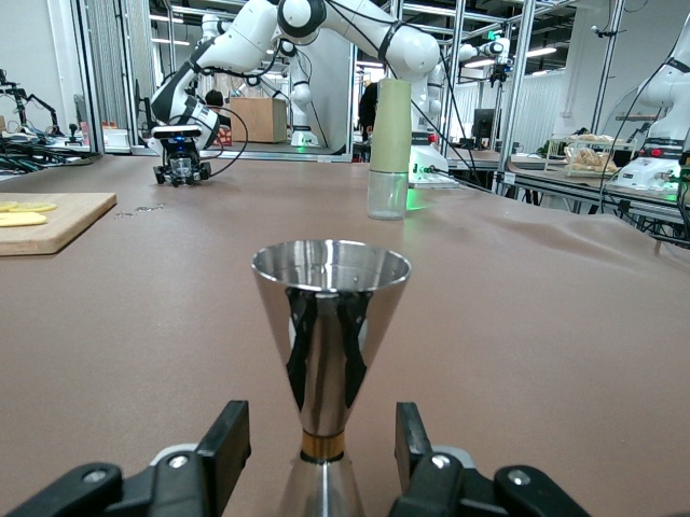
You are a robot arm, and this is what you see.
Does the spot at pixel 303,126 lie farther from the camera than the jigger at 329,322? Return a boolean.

True

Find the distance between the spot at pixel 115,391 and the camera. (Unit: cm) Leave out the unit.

24.0

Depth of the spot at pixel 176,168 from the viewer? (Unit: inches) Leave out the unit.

38.7

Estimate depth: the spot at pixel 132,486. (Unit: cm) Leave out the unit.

11.0

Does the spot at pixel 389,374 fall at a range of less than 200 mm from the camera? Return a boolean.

False

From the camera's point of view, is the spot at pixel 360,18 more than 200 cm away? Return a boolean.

False

